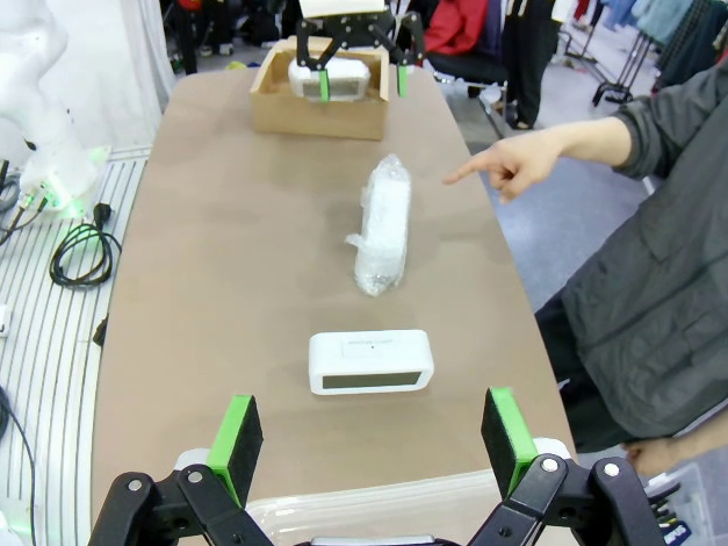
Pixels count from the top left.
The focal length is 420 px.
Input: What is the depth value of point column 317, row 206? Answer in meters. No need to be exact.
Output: Roughly 0.65 m.
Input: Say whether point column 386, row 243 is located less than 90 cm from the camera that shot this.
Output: yes
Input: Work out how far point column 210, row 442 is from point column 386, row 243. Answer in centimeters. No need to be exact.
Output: Somewhere around 32 cm.
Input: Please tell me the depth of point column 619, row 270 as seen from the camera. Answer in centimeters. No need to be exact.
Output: Roughly 59 cm.
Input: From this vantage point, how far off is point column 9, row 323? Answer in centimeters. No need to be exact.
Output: Point column 9, row 323 sits about 62 cm away.
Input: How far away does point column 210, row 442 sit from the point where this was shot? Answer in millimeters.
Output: I'd say 437 mm.
